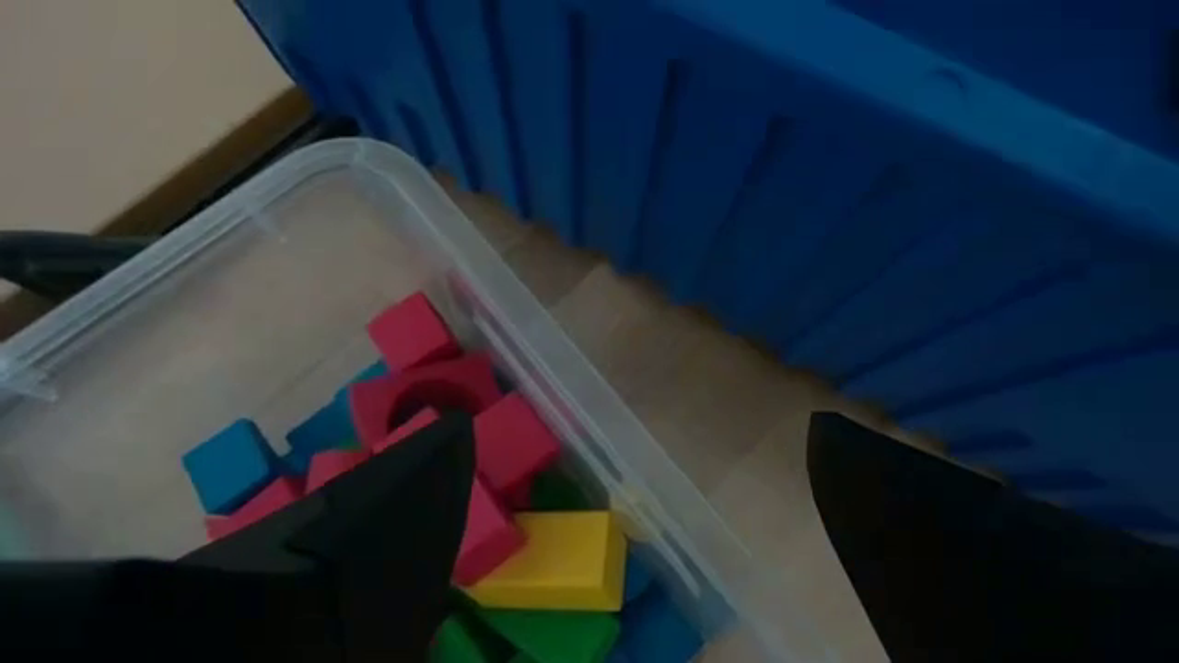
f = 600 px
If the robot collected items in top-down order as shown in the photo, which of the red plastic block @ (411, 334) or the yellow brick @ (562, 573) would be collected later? the yellow brick
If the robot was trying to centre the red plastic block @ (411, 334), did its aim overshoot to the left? no
